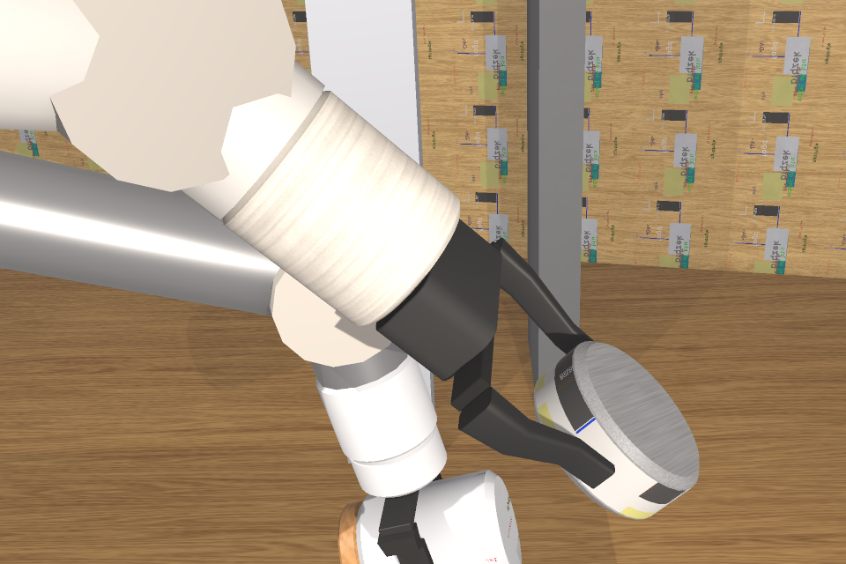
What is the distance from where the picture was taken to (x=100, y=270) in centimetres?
59.9

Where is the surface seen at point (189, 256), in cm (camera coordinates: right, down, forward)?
(-14.3, -1.6, 61.0)

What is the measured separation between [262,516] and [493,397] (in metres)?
1.845

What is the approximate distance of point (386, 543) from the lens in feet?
2.226

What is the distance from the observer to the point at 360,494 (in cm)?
220.5

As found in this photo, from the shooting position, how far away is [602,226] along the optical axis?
322.7cm

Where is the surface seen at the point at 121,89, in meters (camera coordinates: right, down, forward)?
(-0.110, -0.070, 0.364)

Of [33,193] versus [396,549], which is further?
[396,549]

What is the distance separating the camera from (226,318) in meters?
3.037

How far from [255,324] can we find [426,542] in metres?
2.324

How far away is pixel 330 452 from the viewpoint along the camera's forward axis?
7.743ft

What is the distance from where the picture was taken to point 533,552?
2.007m

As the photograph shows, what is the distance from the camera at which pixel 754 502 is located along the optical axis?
2116mm

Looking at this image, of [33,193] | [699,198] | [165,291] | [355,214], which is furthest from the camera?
[699,198]

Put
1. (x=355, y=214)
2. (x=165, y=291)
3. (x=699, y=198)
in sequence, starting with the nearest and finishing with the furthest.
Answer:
(x=355, y=214)
(x=165, y=291)
(x=699, y=198)

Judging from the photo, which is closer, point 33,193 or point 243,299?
point 33,193

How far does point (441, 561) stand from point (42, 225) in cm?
35.9

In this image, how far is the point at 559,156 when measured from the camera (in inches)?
84.79

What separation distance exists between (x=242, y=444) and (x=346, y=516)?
1.707 m

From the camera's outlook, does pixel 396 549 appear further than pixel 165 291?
Yes

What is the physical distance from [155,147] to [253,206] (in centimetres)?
4.6

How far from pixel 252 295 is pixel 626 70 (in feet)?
8.387

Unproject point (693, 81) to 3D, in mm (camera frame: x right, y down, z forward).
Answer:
(800, -594, 2964)
